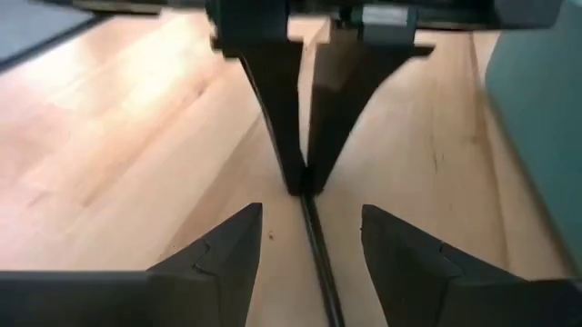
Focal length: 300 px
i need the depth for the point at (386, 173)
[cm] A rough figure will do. 16 centimetres.
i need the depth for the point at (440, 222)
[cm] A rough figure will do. 14 centimetres.
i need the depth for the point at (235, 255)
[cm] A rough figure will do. 7 centimetres.
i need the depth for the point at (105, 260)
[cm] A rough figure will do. 12 centimetres.
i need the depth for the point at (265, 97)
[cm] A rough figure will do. 11 centimetres.
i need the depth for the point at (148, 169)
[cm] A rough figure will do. 16 centimetres.
